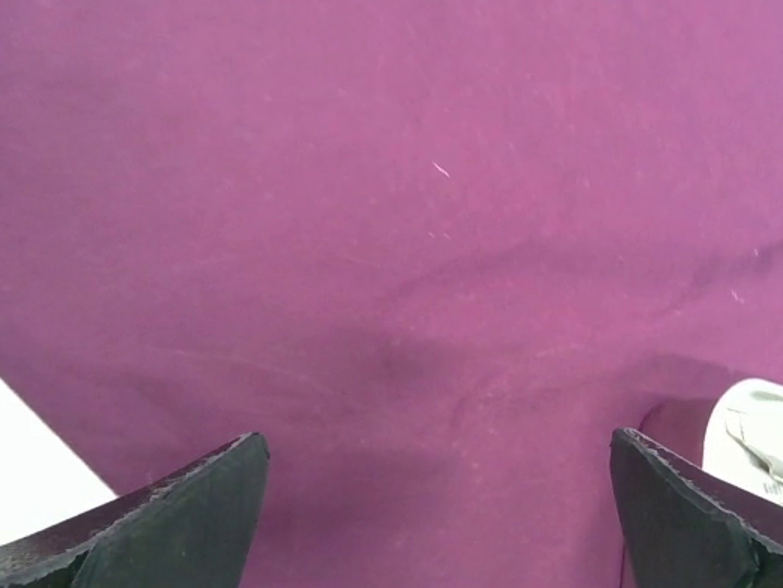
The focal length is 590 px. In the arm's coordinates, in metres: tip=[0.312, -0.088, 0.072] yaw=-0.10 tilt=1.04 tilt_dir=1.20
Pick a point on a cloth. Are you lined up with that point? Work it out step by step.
Cloth: at (417, 230)
Going straight down, the gripper lands at: (370, 435)
Gap right in the image ≈ 0.015 m
Gap up in the image ≈ 0.076 m
Image right, in the arm's axes = (cos(yaw), sin(yaw)) = (cos(-0.10), sin(-0.10)) = (0.995, -0.100)
Image up, in the arm's axes = (-sin(yaw), cos(yaw)) = (0.100, 0.995)
Move = gap right * image right + gap up * image up = 0.015 * (0.995, -0.100) + 0.076 * (0.100, 0.995) = (0.023, 0.074) m
Goal = tip + move = (0.312, -0.088) + (0.023, 0.074) = (0.335, -0.014) m
Length of the move = sqrt(0.023^2 + 0.074^2) = 0.077 m
Lined up (within 0.02 m)? 0.077 >= 0.02, so no
